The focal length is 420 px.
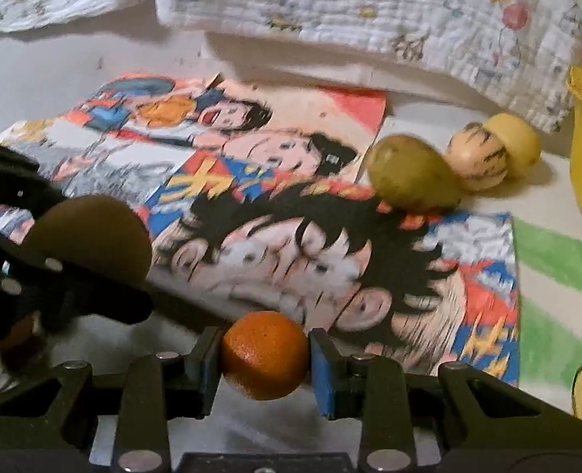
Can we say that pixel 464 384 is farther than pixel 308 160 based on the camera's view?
No

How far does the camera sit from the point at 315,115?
429mm

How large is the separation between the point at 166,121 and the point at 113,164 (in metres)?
0.098

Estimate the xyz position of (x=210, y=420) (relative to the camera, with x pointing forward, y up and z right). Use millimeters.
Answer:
(171, -81, -34)

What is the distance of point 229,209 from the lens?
0.304 meters

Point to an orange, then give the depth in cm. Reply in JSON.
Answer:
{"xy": [264, 355], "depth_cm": 13.2}

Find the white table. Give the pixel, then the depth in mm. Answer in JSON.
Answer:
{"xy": [546, 203], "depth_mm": 309}

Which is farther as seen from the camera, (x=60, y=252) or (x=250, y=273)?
(x=250, y=273)

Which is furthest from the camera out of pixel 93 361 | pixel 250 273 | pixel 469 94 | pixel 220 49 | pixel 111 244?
pixel 220 49

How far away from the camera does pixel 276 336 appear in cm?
13.5

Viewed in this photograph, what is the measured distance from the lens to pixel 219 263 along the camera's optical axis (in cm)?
25.9

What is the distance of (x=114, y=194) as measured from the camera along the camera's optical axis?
31.5 centimetres

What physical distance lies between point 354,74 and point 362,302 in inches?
10.62

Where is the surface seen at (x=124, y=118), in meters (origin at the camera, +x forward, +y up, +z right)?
(0.433, 0.132, -0.185)

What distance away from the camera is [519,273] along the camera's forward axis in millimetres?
242

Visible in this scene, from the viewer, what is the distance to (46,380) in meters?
0.078

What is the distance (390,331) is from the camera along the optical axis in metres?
0.217

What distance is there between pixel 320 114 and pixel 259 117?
0.064 meters

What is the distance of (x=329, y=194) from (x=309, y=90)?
0.190m
